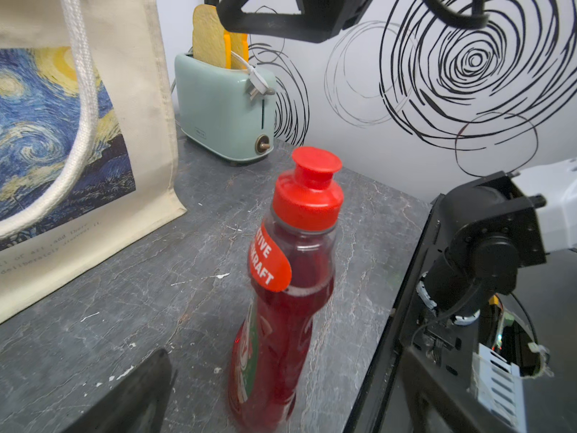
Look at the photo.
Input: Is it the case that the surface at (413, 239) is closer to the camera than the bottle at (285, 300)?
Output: no
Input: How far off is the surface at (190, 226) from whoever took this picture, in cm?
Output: Estimated at 36.0 centimetres.
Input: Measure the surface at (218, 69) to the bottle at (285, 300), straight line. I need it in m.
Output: Close to 0.454 metres.
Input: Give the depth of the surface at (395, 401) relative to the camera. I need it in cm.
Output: The camera is 22.4 centimetres from the surface at (395, 401).
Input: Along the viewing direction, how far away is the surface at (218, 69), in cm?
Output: 43.8 centimetres, roughly.
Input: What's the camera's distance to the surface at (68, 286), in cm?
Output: Around 26.0 centimetres.
